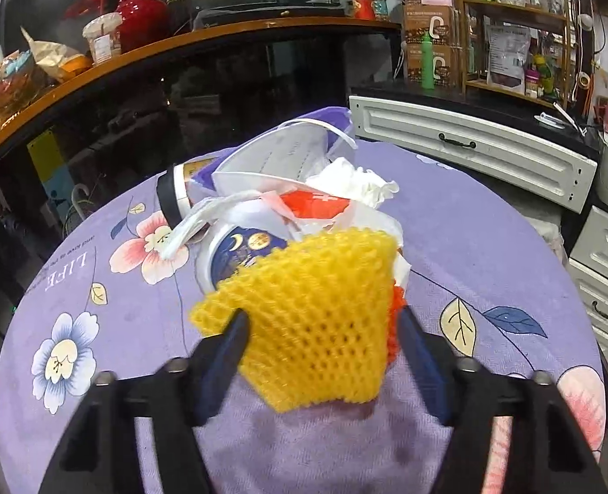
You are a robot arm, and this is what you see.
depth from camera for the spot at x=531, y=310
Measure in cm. 16.4 cm
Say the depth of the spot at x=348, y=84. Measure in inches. 48.8 in
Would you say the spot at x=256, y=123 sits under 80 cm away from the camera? Nope
